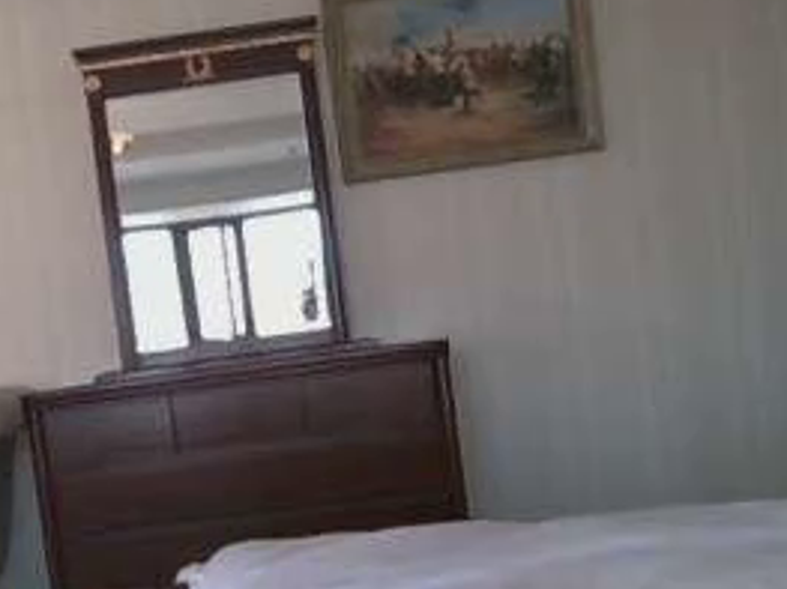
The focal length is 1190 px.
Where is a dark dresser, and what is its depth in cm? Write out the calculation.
Pixel: (169, 464)
Edges: (41, 494), (456, 438)
Size in the image = sqrt((456 - 41)**2 + (494 - 438)**2) = 419 px
Actual size ~ 113.6 cm
Depth = focal length * actual size / size in the image = 1190 * 113.6 / 419 = 322.6 cm
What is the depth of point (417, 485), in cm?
319.7
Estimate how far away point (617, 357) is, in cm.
365.5
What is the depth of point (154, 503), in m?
3.213
